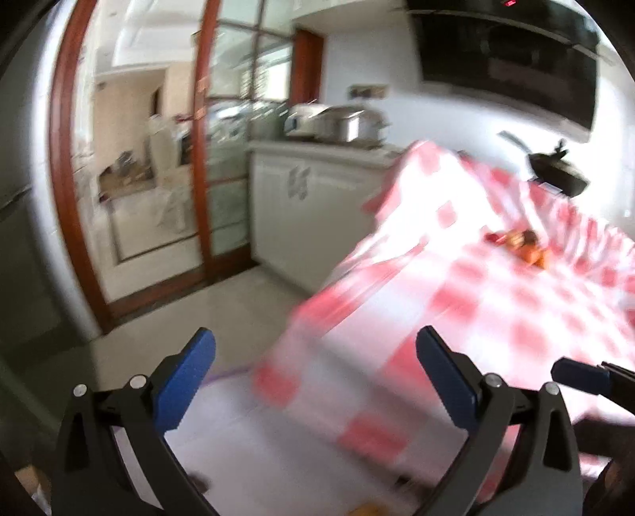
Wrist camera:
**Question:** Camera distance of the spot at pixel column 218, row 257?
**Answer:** 1473 mm.

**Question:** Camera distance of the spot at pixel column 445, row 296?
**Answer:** 269 mm.

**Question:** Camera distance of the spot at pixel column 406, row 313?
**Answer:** 239 mm.

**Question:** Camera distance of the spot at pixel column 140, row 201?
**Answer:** 2776 mm.

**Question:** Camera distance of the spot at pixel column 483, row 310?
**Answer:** 246 mm.

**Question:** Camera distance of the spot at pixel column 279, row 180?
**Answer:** 1126 mm.

